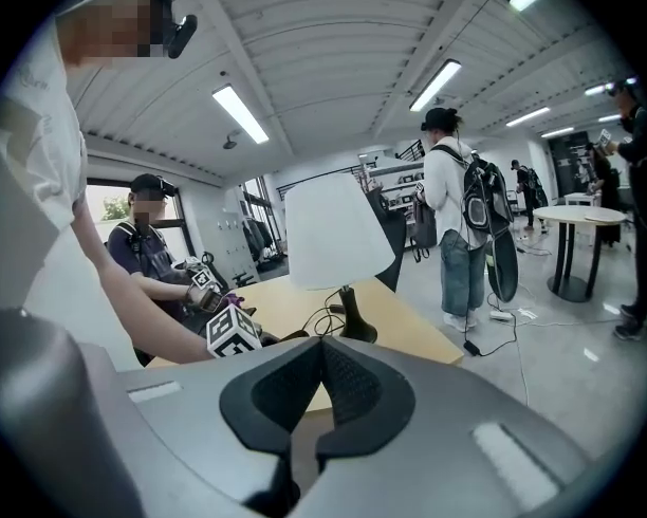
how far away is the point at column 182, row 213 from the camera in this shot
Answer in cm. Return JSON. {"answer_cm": 234.8}
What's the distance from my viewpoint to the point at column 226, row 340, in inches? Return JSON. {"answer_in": 8.3}
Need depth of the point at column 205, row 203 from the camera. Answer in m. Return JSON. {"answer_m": 2.739}
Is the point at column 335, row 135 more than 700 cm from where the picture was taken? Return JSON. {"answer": false}
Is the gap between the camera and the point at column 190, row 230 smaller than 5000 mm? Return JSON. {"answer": true}
